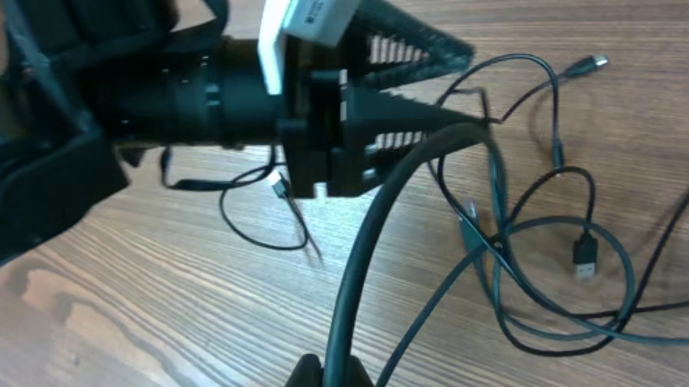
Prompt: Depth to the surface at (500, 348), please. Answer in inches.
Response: From the lens, the surface at (500, 348) is about 13 in away.

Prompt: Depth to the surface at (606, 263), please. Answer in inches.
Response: From the lens, the surface at (606, 263) is about 12 in away.

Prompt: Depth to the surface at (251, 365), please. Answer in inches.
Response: From the lens, the surface at (251, 365) is about 17 in away.

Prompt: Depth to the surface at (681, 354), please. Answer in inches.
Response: From the lens, the surface at (681, 354) is about 11 in away.

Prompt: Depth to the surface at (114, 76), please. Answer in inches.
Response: From the lens, the surface at (114, 76) is about 8 in away.

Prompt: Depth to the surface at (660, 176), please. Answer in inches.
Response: From the lens, the surface at (660, 176) is about 12 in away.

